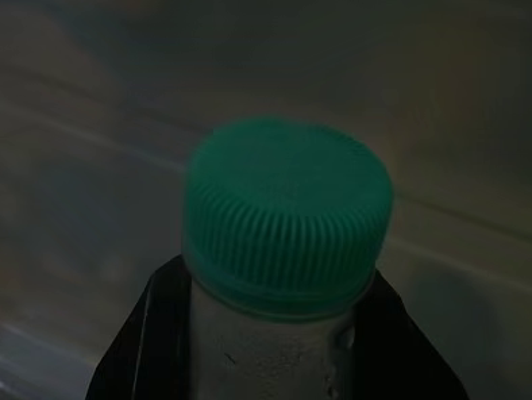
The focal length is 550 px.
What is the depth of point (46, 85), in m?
0.215
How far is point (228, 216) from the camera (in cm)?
6.9
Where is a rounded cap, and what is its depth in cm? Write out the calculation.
Position in the image: (289, 199)
Edge pixels: (186, 204), (383, 236)
Apparent size = sqrt((383 - 186)^2 + (236 - 204)^2) = 200 px
Physical size: about 2.6 cm
Distance = focal length * physical size / apparent size = 550 * 2.6 / 200 = 7.2 cm
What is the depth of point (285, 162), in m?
0.073
